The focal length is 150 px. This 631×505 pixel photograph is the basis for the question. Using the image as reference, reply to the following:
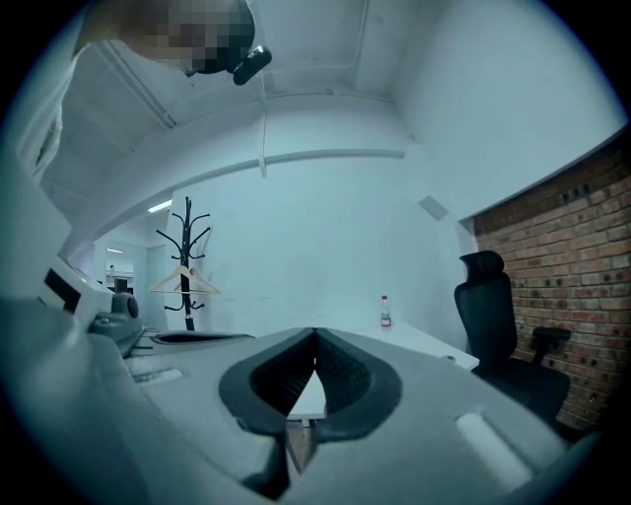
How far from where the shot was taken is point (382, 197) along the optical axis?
1096 mm

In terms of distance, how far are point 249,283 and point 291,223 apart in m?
0.53

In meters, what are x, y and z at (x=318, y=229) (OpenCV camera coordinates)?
(0.016, -0.156, 1.052)

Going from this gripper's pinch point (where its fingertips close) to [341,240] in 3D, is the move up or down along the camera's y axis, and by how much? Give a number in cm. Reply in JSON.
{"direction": "up", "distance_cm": 13.1}

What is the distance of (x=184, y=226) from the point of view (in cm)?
81.1

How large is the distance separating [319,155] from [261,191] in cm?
58.6

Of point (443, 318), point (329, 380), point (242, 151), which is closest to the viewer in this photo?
point (329, 380)

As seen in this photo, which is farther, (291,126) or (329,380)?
(291,126)

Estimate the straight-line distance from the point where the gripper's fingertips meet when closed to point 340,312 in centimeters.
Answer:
93.3

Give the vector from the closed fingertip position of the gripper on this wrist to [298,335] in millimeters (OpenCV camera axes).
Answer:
(-6, 6, -12)

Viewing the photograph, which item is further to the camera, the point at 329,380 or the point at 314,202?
the point at 314,202

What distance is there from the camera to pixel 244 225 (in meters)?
1.07

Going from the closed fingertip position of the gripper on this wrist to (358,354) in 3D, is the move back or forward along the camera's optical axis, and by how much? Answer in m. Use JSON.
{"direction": "back", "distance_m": 0.039}

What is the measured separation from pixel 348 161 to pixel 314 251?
0.84m

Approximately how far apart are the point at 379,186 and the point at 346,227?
18.40 inches

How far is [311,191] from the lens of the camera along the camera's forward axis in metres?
1.10

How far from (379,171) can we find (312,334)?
1398 mm

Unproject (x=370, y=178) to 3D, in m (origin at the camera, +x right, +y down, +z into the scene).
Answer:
(0.446, -0.611, 1.129)

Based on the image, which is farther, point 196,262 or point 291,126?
point 291,126

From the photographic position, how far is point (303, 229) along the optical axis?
1053 millimetres

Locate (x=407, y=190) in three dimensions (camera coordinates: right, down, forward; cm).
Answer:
(78.1, -51.8, 111.1)

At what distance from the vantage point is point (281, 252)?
102.7 centimetres

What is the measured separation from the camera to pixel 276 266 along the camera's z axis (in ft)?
3.31

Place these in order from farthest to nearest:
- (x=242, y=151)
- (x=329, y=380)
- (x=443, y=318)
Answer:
1. (x=242, y=151)
2. (x=443, y=318)
3. (x=329, y=380)

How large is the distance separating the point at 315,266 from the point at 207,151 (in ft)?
5.23

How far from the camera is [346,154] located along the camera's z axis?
1.15m

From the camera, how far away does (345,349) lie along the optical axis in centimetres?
7.3
